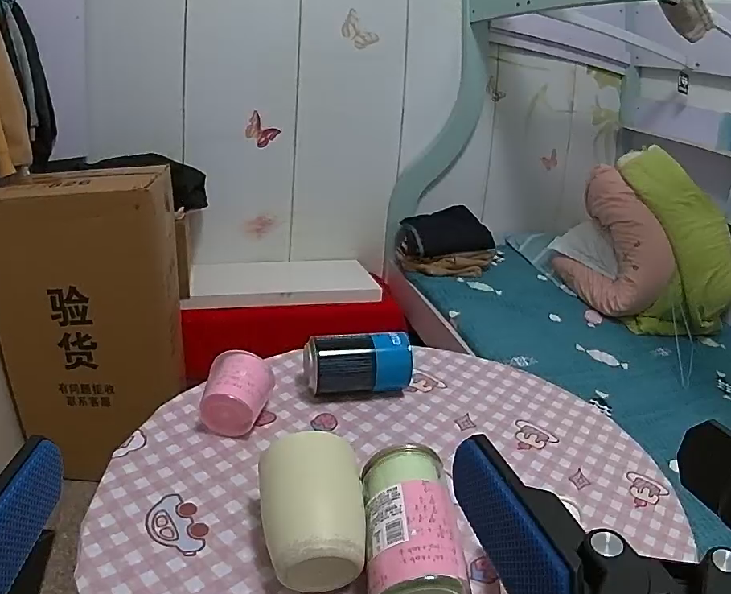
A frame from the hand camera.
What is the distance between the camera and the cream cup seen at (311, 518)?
In this image, the depth of the cream cup seen at (311, 518) is roughly 11.9 in.

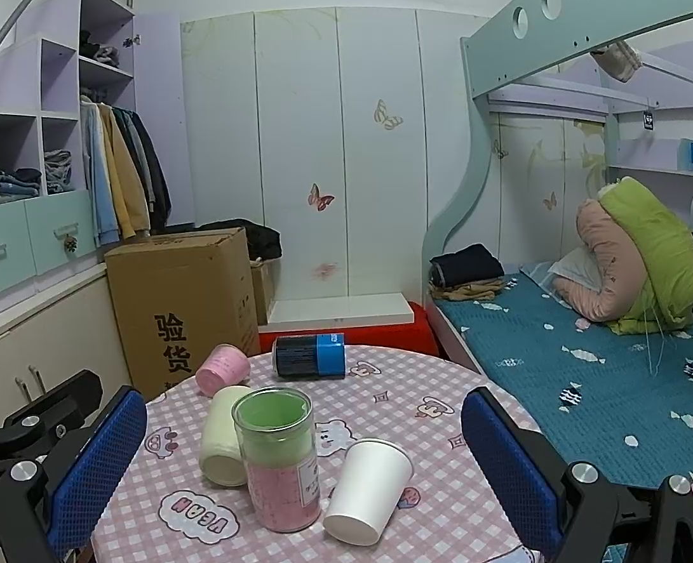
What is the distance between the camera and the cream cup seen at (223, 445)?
In this image, the depth of the cream cup seen at (223, 445) is roughly 14.2 in.

